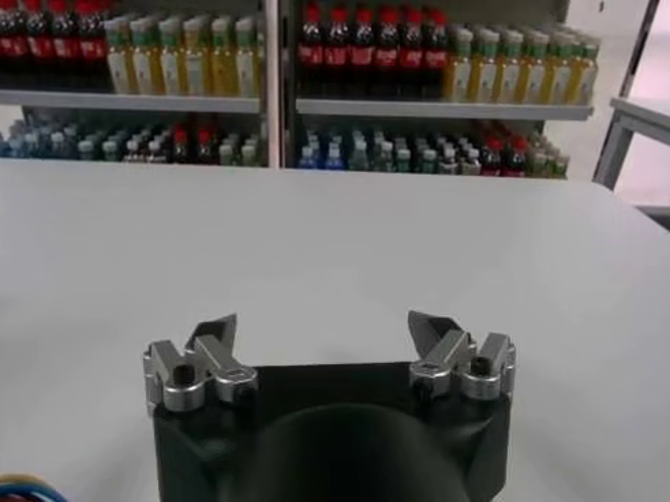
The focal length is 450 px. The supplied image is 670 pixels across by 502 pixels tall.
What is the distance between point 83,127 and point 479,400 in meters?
1.662

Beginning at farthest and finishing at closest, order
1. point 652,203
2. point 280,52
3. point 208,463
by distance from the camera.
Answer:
point 652,203
point 280,52
point 208,463

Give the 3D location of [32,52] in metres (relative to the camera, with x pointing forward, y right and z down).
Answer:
(1.236, -0.846, -0.554)

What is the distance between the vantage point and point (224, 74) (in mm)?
1291

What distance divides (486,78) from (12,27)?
1317mm

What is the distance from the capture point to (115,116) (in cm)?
152.3

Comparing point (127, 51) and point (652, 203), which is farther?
point (652, 203)

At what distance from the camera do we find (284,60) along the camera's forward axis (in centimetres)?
120.5

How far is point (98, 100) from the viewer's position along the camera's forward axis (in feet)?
4.159

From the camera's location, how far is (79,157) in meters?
1.399

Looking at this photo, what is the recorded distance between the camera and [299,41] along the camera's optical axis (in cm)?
125.8

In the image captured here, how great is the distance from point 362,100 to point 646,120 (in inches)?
28.09

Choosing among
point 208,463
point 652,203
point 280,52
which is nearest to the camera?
point 208,463

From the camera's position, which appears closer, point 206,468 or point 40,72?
point 206,468

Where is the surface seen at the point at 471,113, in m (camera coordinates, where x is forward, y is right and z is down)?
(1.309, 0.400, -0.401)

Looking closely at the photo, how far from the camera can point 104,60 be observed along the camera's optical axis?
4.131ft

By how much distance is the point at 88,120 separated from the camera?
59.30 inches

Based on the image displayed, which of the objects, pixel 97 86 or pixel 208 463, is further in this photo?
pixel 97 86

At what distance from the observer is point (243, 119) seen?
151.0 centimetres

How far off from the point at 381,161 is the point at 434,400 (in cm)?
126.8

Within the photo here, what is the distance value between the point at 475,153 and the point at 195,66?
2.849ft

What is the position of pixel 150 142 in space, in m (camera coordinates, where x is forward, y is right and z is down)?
(1.370, -0.567, -0.333)

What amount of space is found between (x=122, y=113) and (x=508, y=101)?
1.254m
